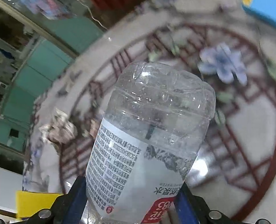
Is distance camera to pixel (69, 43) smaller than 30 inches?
nope

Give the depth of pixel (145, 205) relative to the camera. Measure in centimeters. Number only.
8.9

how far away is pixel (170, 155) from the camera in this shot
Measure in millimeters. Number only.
84

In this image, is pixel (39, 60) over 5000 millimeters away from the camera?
nope

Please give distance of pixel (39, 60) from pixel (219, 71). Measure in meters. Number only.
2.701

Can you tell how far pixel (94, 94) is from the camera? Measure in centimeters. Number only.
40.5

